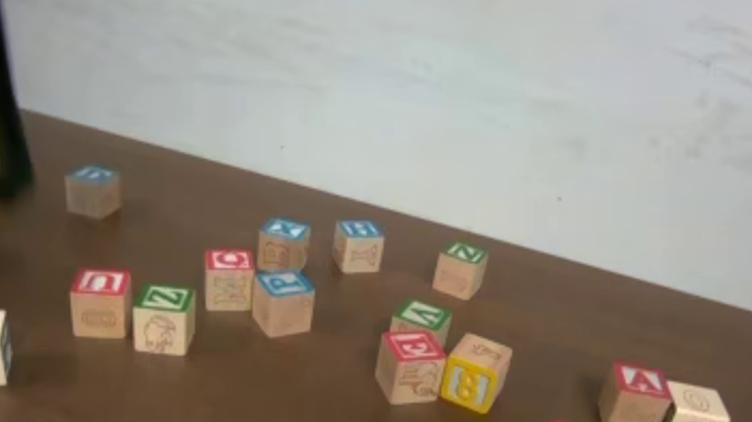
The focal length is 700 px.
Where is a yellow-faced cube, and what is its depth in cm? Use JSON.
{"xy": [480, 360], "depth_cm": 40.0}
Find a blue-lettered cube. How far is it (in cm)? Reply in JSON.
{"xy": [283, 296], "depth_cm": 43.4}
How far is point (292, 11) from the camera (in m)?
0.61
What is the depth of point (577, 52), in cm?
54.7
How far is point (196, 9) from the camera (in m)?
0.64
